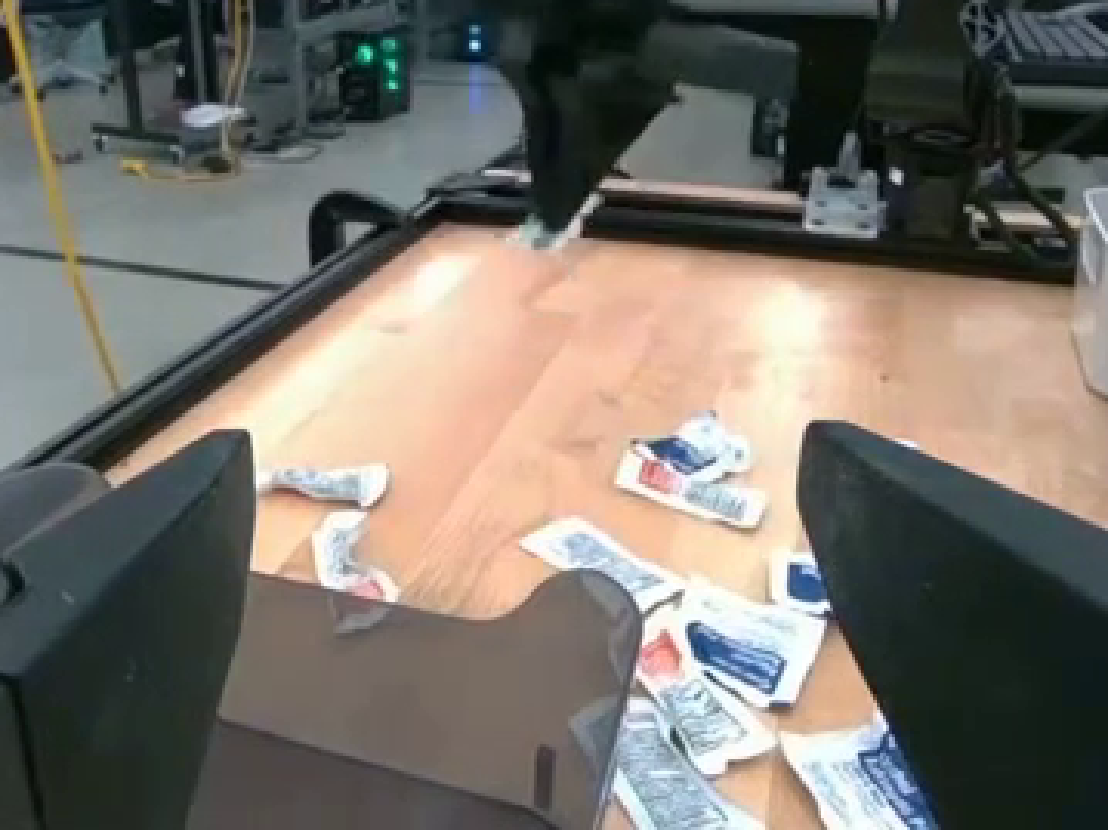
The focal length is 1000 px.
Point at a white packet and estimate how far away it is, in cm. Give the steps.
Position in the image: (575, 547)
Edge pixels: (542, 530), (672, 595)
Size in the image = √((672 − 542)² + (595 − 530)²) = 145 px
Physical size ≈ 5.9 cm
Depth = focal length × physical size / size in the image = 1000 × 5.9 / 145 = 40.7 cm
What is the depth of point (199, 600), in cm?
8.7
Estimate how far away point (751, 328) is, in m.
0.598
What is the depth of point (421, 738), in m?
0.306
